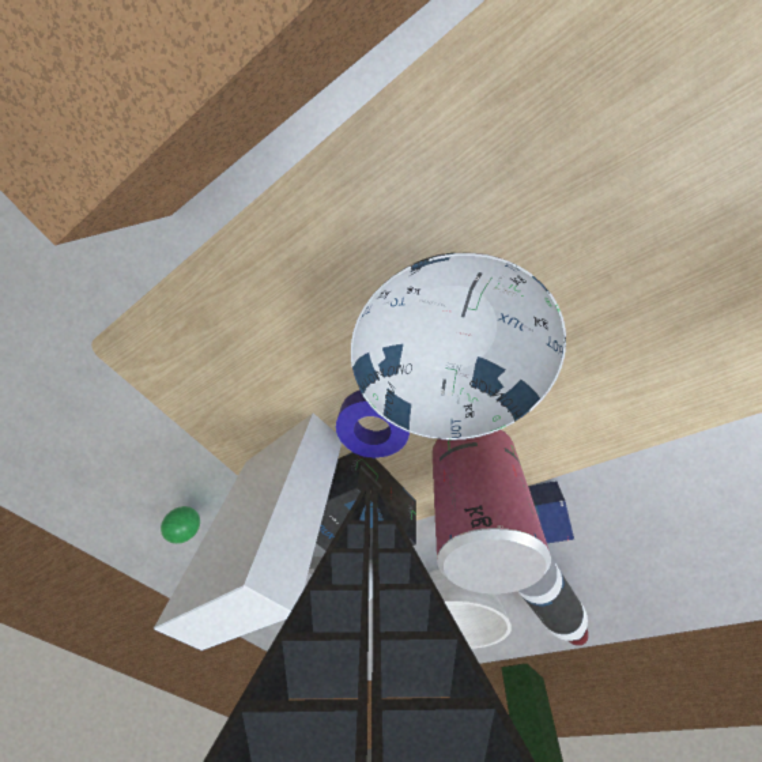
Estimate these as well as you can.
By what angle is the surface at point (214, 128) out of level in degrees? Roughly 90 degrees.
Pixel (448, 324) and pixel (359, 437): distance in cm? Roughly 12.5 centimetres.
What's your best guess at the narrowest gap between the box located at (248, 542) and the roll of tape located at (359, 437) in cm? Roughly 0.9 centimetres.
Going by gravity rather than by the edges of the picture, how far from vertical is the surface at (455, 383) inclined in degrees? Roughly 49 degrees.
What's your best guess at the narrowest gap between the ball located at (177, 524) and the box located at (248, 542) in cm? Roughly 10.8 centimetres.
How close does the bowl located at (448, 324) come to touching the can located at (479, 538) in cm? Roughly 2.7 centimetres.
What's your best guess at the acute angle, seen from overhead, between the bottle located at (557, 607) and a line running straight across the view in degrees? Roughly 57 degrees.
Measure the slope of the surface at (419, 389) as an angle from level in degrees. Roughly 46 degrees.
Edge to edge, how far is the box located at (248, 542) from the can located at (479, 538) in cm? Roughly 8.4 centimetres.
